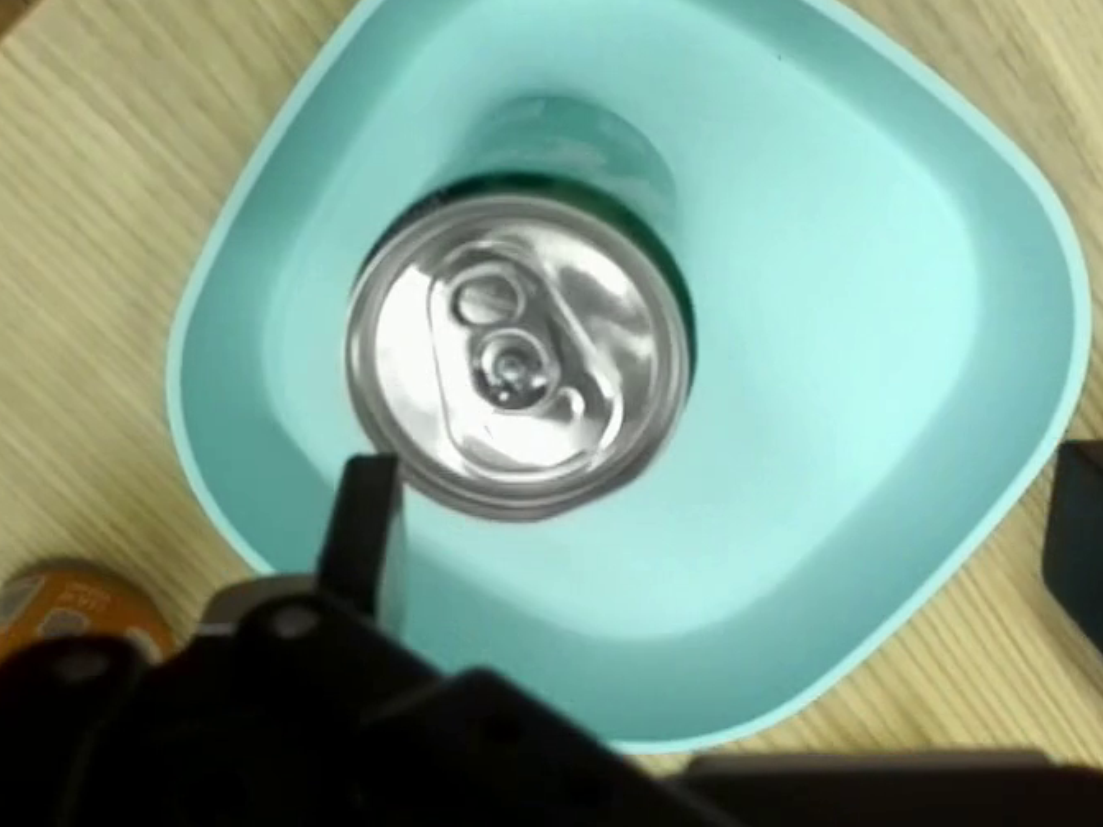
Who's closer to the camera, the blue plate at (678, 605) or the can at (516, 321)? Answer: the can
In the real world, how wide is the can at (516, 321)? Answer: 2.0 inches
